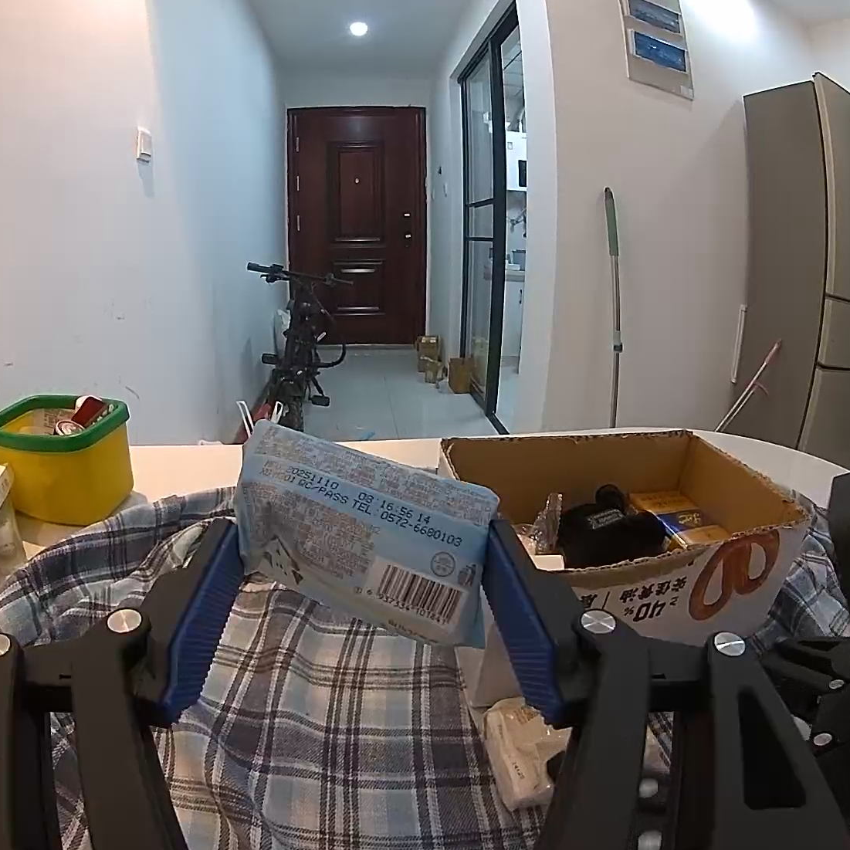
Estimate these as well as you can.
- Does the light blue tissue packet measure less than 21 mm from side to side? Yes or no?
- No
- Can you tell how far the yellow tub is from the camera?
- 333 mm
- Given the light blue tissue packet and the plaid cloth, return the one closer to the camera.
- The light blue tissue packet
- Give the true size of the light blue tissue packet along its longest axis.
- 62 mm
